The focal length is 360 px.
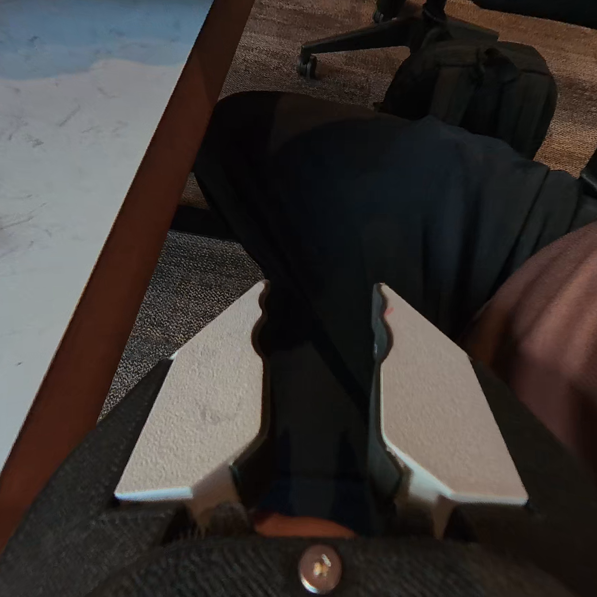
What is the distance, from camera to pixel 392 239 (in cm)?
22.5

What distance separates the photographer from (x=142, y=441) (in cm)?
7.3

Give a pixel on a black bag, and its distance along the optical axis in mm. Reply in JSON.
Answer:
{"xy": [479, 91], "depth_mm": 565}

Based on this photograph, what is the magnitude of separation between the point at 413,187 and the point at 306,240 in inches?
3.11

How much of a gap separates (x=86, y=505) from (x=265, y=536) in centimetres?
3.3

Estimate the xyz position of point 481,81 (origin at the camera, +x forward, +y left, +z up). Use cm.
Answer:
(55.4, -28.7, 33.5)

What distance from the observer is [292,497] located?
20.0cm

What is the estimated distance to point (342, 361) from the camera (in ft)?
0.713

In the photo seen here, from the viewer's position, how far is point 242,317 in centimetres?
11.0

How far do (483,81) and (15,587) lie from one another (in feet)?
2.325

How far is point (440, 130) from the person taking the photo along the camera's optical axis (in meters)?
0.260

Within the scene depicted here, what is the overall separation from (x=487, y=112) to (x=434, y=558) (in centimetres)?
70.1

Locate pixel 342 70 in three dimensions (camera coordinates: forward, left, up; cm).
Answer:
(119.4, -15.2, 73.1)

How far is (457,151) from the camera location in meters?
0.248

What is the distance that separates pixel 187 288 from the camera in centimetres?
85.4
